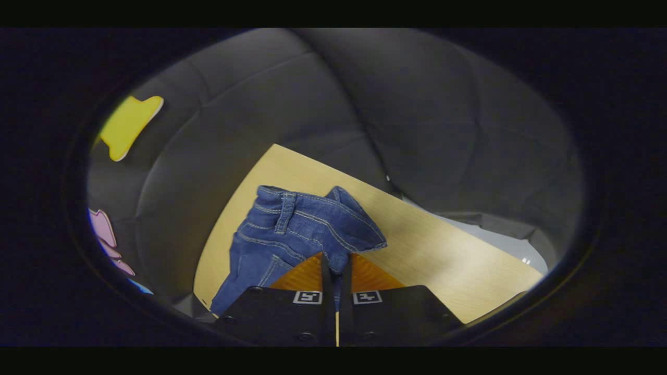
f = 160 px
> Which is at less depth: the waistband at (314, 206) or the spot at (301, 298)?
The nearer one is the spot at (301, 298).
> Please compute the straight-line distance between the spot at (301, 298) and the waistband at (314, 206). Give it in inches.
Just about 4.8 inches.
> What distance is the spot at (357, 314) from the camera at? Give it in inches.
Roughly 2.1 inches from the viewpoint.
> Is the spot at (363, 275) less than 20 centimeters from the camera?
yes
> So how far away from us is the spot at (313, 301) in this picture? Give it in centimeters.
The spot at (313, 301) sits about 6.4 centimeters away.
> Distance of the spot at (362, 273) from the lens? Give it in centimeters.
About 10.3 centimeters.
